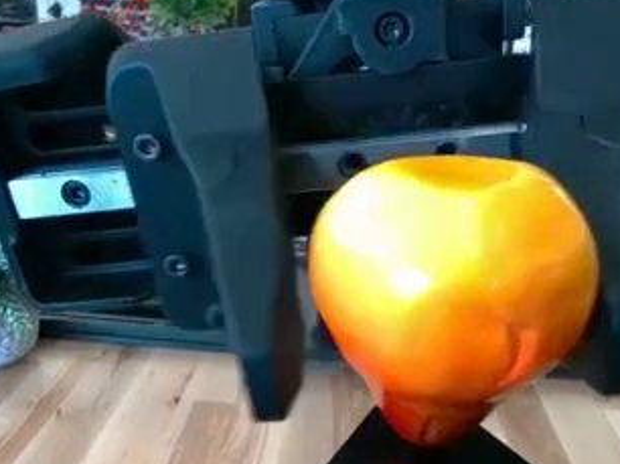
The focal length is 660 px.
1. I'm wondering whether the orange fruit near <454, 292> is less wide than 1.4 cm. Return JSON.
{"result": false}
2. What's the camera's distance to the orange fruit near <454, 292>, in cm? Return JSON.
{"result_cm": 7.1}
